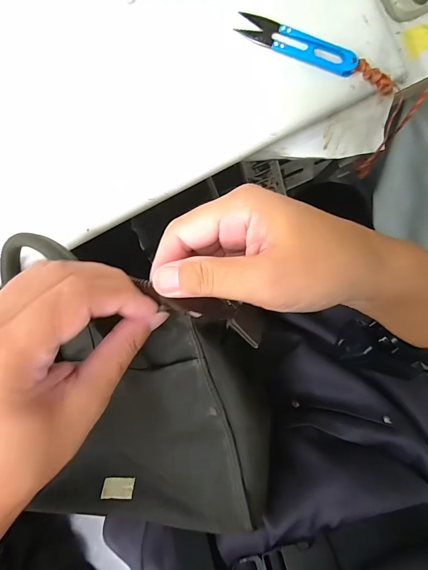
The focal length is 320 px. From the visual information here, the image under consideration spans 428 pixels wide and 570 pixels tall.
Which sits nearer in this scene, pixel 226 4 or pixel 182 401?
pixel 182 401

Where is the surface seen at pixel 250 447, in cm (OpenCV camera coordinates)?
(2.6, 11.7, 23.3)

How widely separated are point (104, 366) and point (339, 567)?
24.0 cm

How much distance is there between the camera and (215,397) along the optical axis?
0.725ft

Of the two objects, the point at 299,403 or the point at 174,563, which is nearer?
the point at 174,563

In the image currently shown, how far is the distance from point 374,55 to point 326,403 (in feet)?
1.112

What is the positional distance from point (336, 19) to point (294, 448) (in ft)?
1.223

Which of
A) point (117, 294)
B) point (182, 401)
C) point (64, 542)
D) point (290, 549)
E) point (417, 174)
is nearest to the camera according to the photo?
point (117, 294)

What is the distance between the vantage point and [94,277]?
157mm

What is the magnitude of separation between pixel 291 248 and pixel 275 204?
0.086ft

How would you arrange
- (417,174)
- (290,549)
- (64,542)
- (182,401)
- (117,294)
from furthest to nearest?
(64,542), (417,174), (290,549), (182,401), (117,294)

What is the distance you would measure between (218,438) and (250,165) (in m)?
0.830

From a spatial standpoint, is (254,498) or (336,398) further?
(336,398)

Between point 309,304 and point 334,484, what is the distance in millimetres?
202

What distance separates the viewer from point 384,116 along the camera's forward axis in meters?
0.300

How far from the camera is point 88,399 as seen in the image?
165 millimetres

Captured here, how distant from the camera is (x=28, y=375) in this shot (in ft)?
0.452

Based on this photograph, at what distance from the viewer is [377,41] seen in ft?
0.856

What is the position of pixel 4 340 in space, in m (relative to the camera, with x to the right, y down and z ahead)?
(-0.088, 0.023, 0.136)

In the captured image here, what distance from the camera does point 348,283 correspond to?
16.8 cm

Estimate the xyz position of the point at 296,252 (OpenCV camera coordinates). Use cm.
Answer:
(4.2, -1.6, 16.1)

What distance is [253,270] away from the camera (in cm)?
16.4

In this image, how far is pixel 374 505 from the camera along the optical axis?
0.269 metres
